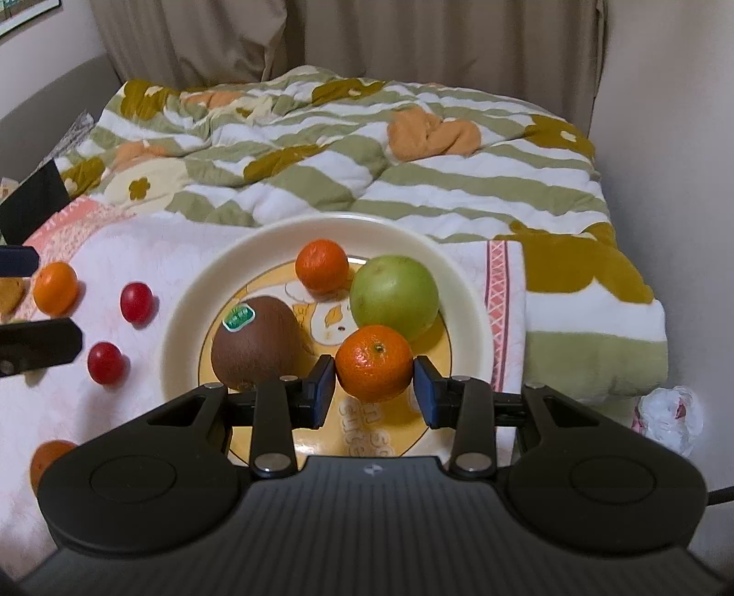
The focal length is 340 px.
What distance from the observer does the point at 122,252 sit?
297 mm

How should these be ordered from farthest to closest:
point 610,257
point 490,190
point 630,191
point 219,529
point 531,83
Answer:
1. point 531,83
2. point 630,191
3. point 490,190
4. point 610,257
5. point 219,529

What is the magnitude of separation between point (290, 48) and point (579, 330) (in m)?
1.371

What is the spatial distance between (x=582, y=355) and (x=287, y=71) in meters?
1.327

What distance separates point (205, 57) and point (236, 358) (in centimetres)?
147.0

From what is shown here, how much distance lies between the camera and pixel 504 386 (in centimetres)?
18.4

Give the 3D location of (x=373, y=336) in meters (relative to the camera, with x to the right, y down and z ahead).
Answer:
(0.001, 0.022, 0.141)

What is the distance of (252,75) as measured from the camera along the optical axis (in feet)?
3.870

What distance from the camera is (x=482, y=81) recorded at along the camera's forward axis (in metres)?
1.081

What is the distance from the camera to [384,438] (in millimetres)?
173

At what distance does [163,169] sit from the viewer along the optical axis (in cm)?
71.3

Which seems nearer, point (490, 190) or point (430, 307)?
point (430, 307)

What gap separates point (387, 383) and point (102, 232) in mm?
408

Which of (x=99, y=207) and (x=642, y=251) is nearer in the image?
(x=99, y=207)

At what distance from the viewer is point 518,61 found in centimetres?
98.3

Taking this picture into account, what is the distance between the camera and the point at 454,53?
1.019m

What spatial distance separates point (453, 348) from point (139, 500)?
0.185 meters

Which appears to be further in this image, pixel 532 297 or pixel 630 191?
pixel 630 191

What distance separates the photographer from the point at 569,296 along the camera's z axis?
338 mm

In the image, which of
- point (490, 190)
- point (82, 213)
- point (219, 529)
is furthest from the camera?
point (490, 190)

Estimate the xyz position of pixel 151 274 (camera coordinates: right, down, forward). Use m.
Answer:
(-0.205, -0.007, 0.272)

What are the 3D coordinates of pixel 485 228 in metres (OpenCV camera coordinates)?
(0.164, -0.077, 0.474)

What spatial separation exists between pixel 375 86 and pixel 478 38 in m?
0.427
